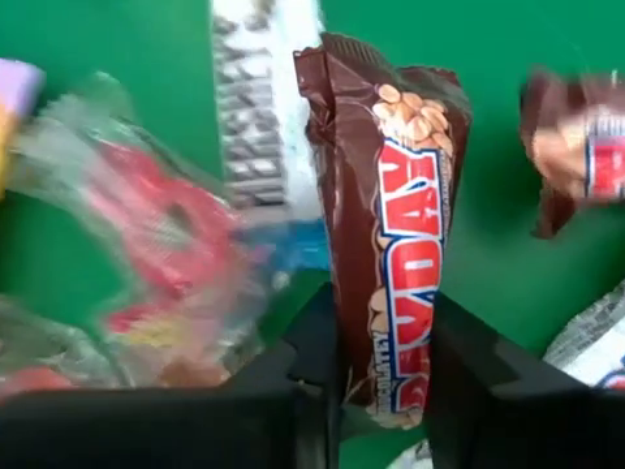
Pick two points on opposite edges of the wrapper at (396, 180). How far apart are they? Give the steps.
True span ≈ 6.8 cm
Edge pixels: (376, 51), (428, 386)
Span in the image = √((428 - 376)² + (386 - 51)²) = 339 px
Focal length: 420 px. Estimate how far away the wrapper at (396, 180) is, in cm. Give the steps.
Depth = focal length × true span / span in the image = 420 × 6.8 / 339 = 8.4 cm
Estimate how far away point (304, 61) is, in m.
0.084
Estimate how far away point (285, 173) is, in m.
0.106
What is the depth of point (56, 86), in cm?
11.2
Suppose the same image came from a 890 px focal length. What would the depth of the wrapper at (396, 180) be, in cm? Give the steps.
Depth = focal length × true span / span in the image = 890 × 6.8 / 339 = 17.9 cm
